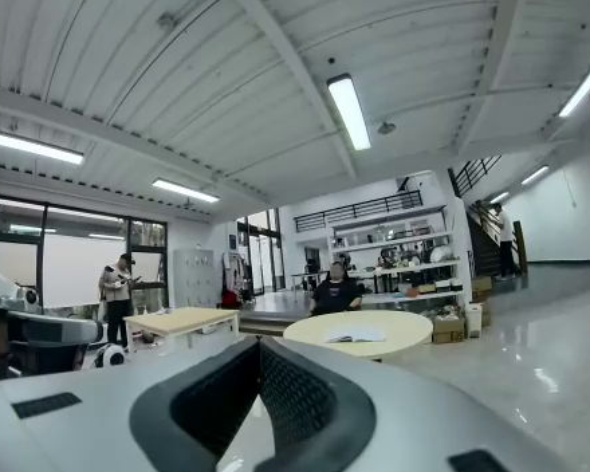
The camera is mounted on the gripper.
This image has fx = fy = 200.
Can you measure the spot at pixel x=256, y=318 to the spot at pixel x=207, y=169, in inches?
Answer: 119.1 inches
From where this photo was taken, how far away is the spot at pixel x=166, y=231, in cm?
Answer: 394.2 centimeters
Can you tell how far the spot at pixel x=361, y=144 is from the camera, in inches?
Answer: 86.6 inches
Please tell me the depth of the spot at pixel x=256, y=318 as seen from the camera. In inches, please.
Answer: 154.8 inches
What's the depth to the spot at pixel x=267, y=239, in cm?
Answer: 671.3 centimeters
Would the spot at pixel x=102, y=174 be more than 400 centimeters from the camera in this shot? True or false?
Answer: False
